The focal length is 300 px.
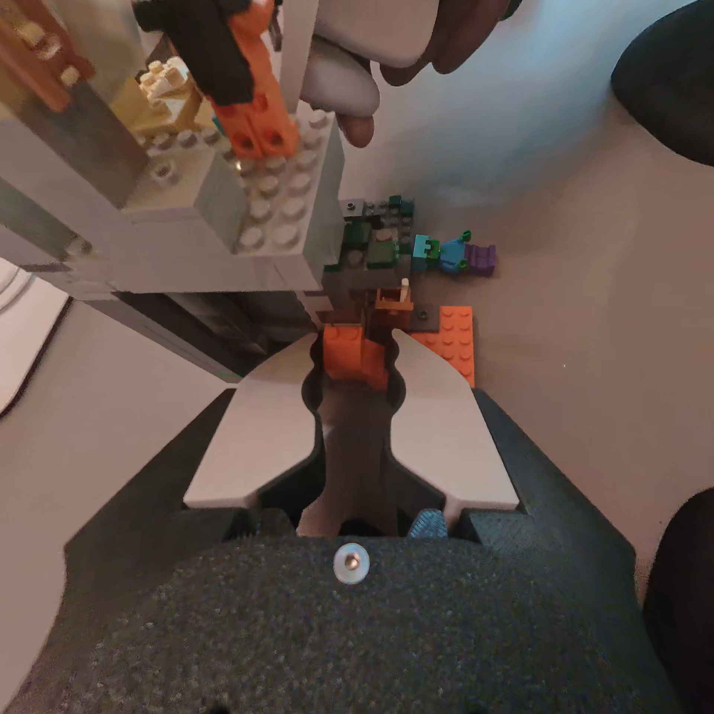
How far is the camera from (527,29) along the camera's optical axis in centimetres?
23.3

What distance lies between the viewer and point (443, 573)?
4.8cm

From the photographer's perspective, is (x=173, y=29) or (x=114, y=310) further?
(x=114, y=310)

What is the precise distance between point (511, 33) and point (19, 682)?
498mm

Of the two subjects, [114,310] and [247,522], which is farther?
[114,310]

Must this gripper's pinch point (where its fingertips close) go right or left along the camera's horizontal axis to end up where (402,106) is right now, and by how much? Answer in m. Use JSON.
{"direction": "right", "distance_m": 0.036}

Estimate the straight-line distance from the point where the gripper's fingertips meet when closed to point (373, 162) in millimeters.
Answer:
149

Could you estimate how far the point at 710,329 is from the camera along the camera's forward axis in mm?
137

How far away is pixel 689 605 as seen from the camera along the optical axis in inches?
3.86

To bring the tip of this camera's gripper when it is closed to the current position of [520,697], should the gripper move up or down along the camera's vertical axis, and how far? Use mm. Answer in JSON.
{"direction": "down", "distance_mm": 51}

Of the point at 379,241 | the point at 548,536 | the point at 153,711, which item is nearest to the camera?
the point at 153,711

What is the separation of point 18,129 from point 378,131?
0.781 feet

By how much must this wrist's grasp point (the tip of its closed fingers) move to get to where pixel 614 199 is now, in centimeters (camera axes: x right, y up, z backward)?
(14.6, 7.9, -2.5)

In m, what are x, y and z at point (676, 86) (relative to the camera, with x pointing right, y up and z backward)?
(0.178, 0.151, -0.167)

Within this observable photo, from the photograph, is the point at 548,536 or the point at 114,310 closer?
the point at 548,536

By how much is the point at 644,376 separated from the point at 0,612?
13.05 inches

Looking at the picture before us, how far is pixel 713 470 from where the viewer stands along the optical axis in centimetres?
11.9

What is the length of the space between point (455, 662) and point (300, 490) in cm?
4.1

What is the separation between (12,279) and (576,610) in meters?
0.36

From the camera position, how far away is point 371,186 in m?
0.21

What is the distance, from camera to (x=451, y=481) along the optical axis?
6.7cm

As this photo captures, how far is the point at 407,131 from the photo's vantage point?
0.719 feet

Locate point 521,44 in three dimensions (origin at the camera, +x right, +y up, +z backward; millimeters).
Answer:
(125, 238, -228)

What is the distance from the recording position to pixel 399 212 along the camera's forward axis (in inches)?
7.04

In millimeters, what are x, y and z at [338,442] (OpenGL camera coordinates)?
(-9, -43, -150)

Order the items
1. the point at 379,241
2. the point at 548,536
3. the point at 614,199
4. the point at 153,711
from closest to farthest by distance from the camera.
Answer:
the point at 153,711 < the point at 548,536 < the point at 379,241 < the point at 614,199

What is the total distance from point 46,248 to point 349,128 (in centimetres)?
12.4
